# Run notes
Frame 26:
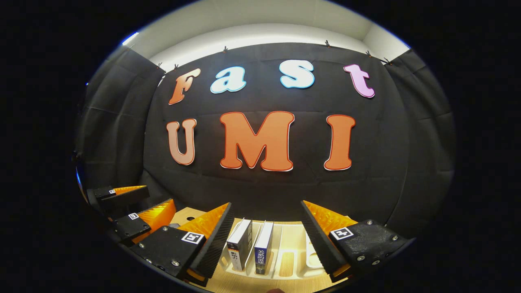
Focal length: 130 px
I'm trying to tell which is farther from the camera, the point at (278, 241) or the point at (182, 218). point at (182, 218)
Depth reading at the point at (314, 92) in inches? 20.5
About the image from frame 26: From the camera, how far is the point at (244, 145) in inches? 24.3
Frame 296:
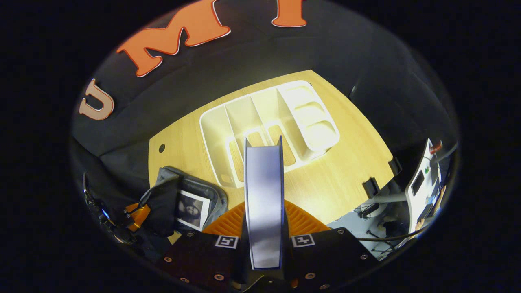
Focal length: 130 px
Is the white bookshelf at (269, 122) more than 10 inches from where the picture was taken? yes
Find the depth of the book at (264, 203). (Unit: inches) 4.4
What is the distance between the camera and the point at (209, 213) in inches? 14.6
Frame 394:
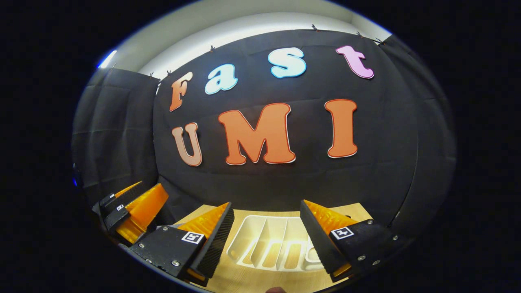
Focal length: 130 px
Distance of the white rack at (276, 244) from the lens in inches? 16.5
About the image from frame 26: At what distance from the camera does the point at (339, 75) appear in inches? 18.7
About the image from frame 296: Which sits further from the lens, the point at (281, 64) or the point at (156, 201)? point at (281, 64)
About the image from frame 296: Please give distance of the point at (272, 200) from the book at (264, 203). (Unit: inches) 0.3
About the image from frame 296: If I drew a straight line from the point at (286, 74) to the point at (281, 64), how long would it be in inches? 3.7
